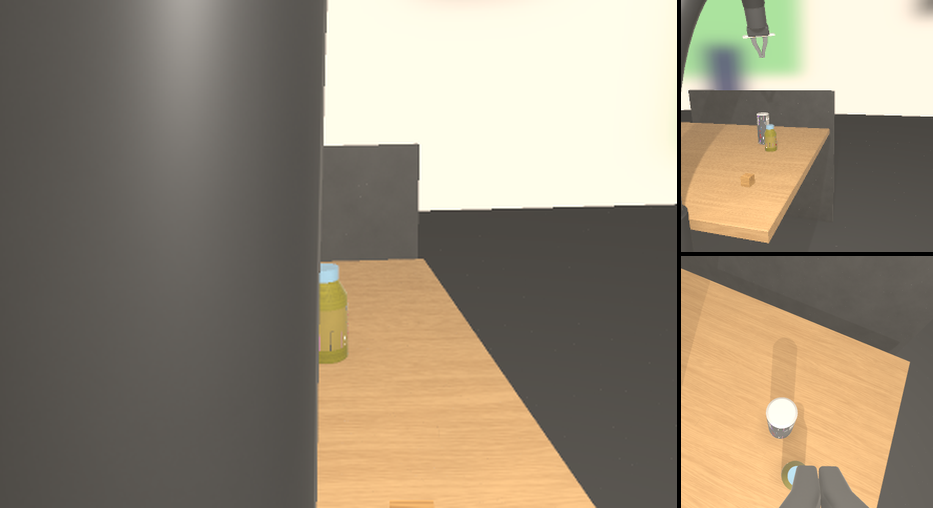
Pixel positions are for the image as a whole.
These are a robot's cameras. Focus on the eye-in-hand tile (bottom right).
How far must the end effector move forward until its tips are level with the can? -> 236 mm
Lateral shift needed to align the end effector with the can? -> left: 37 mm
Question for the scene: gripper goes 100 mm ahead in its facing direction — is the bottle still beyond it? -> yes
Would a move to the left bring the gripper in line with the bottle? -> yes
